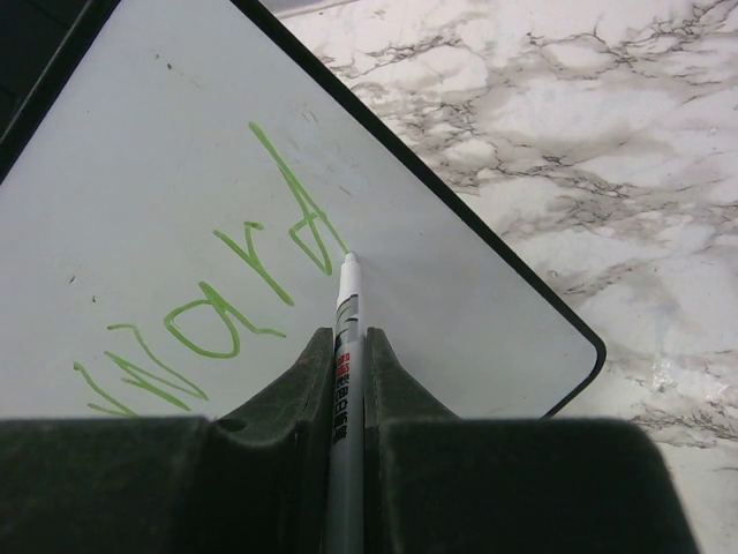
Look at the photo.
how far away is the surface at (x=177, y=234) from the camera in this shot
156 millimeters
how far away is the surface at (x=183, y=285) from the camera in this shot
167 millimeters
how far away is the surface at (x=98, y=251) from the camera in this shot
153 millimeters
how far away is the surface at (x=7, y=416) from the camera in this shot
178 millimeters
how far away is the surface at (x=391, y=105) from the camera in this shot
440 millimeters
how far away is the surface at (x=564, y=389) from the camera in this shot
251 millimeters
